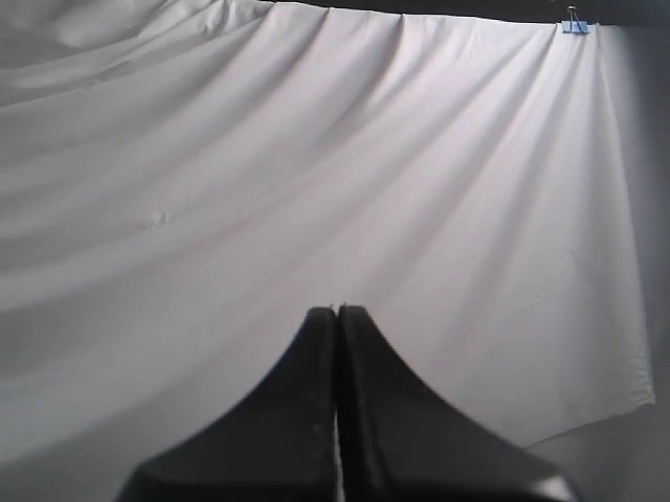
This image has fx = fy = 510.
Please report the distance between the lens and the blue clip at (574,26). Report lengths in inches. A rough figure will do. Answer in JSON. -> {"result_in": 42}
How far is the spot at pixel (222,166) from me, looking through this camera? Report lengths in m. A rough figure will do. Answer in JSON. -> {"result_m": 0.94}
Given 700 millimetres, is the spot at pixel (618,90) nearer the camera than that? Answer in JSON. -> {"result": false}
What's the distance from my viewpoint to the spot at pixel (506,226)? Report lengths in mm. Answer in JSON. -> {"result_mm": 982}
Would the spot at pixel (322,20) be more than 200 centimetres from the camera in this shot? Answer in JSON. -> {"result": false}
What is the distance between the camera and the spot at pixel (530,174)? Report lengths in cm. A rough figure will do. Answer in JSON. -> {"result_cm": 102}
